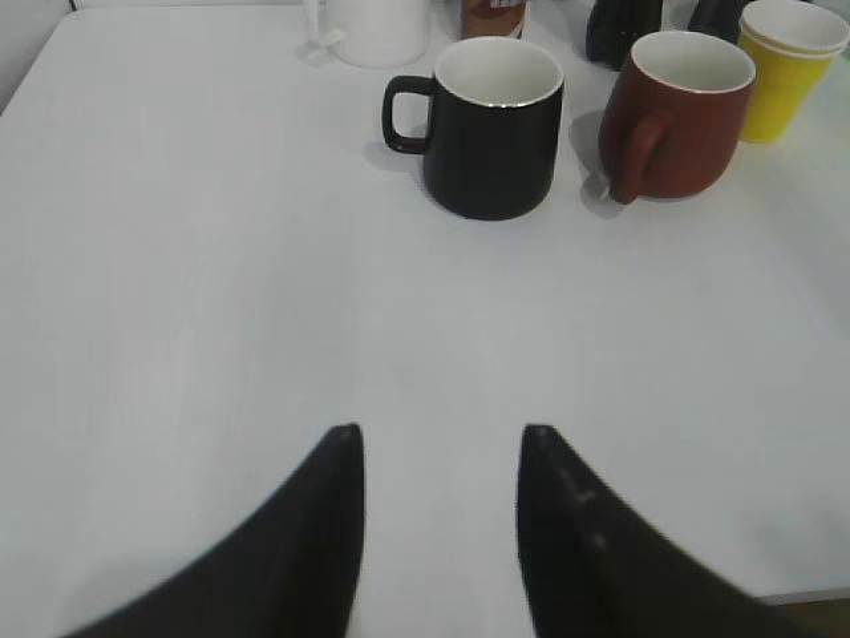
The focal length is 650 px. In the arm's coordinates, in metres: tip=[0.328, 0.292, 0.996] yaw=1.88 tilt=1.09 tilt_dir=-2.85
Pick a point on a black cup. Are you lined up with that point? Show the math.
Black cup: at (485, 122)
Going straight down, the gripper lands: below the picture
Error right in the picture ~ 0.033 m
Error up in the picture ~ 0.278 m
Picture right, in the arm's axes = (cos(yaw), sin(yaw)) = (cos(1.88), sin(1.88)) = (-0.304, 0.953)
Picture up, in the arm's axes = (-sin(yaw), cos(yaw)) = (-0.953, -0.304)
Move = error right * picture right + error up * picture up = 0.033 * (-0.304, 0.953) + 0.278 * (-0.953, -0.304) = (-0.275, -0.053) m
Target = tip + move = (0.328, 0.292) + (-0.275, -0.053) = (0.053, 0.239) m
Distance to move = sqrt((-0.275)**2 + (-0.053)**2) = 0.280 m
Lined up (within 0.02 m)? 0.280 >= 0.02, so no
